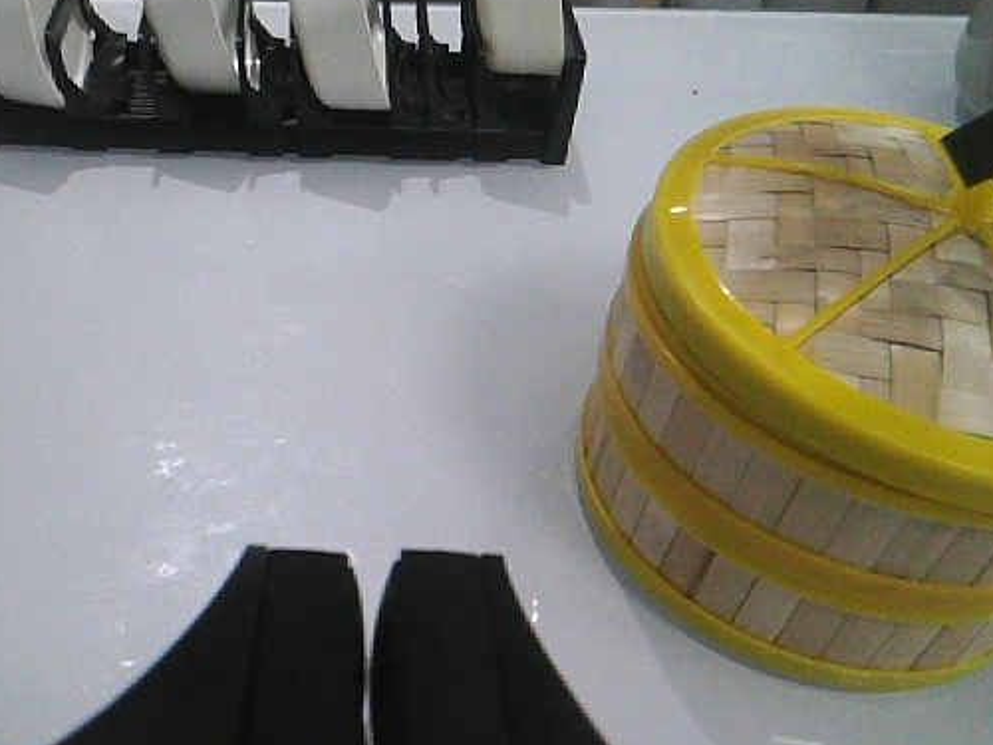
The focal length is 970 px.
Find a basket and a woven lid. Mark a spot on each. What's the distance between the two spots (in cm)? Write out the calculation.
Basket: at (791, 455), depth ≈ 33.9 cm
Woven lid: at (827, 263), depth ≈ 35.8 cm
Offset across the image ≈ 7.2 cm
Depth offset = 35.8 - 33.9 = 1.9 cm
Distance = √(offset across the image² + depth offset²) = √(7.2² + 1.9²) = 7.4 cm
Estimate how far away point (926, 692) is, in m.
0.410
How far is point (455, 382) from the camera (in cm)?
52.5
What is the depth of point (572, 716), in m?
0.086
